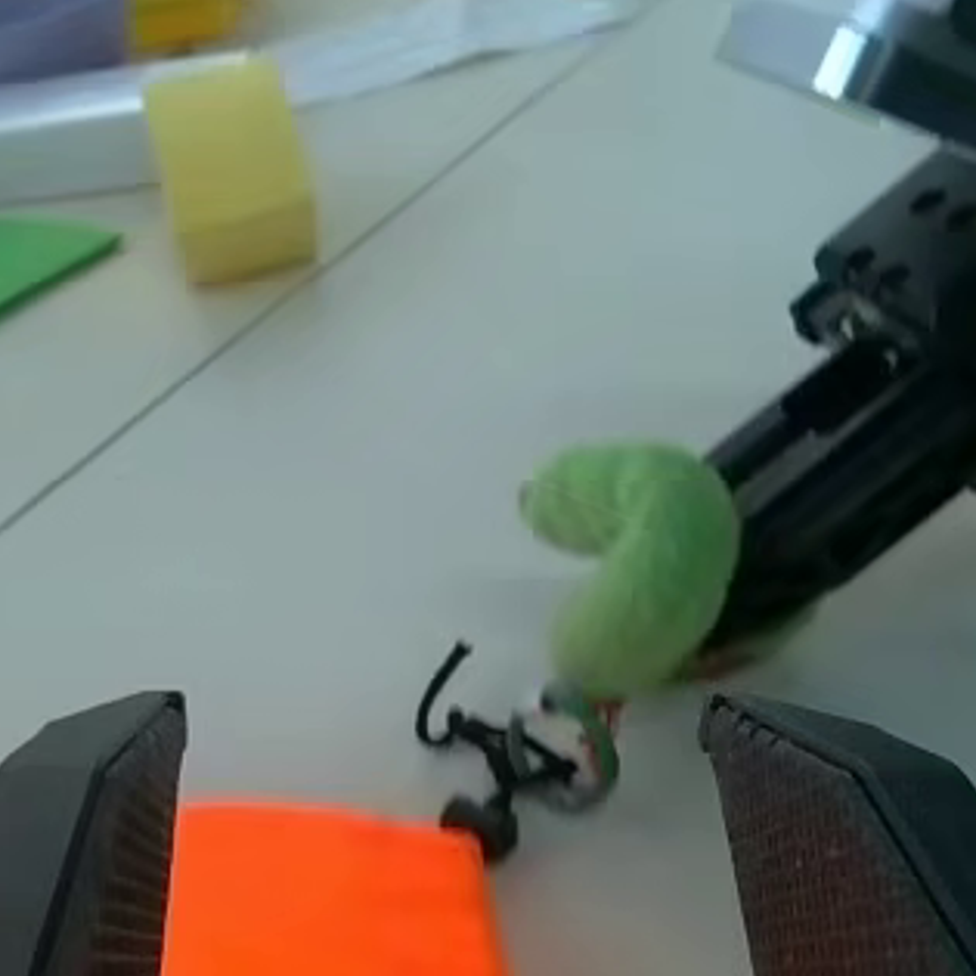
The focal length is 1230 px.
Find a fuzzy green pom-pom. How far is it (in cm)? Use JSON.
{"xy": [649, 506], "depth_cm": 19.9}
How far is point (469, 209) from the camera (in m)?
0.45
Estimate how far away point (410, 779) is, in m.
0.23
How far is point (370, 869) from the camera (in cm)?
19.7
